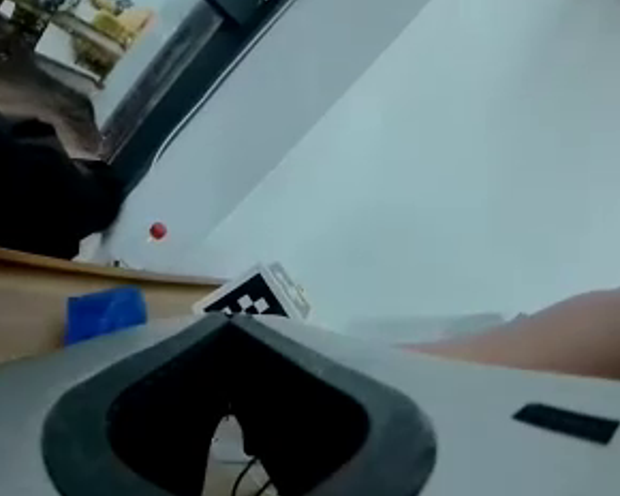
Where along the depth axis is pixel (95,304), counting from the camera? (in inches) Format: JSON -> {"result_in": 10.3}
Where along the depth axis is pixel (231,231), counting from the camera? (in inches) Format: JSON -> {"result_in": 23.4}
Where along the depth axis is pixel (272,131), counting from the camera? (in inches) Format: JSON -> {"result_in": 20.8}
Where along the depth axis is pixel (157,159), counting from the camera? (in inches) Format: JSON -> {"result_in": 24.7}
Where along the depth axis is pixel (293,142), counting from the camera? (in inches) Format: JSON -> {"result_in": 20.2}
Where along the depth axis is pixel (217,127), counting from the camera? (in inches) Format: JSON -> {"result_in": 22.6}
